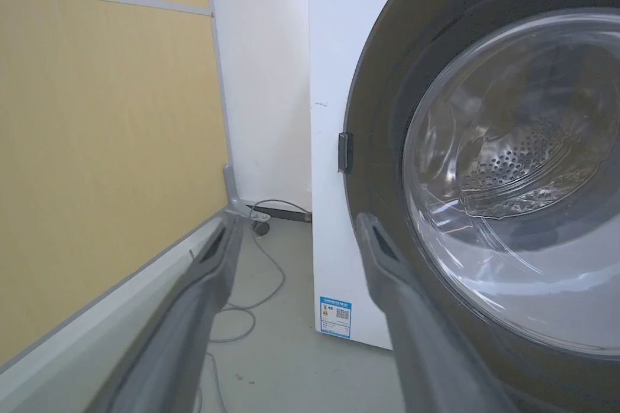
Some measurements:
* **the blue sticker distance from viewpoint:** 62.6 cm.
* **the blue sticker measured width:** 6.7 cm.
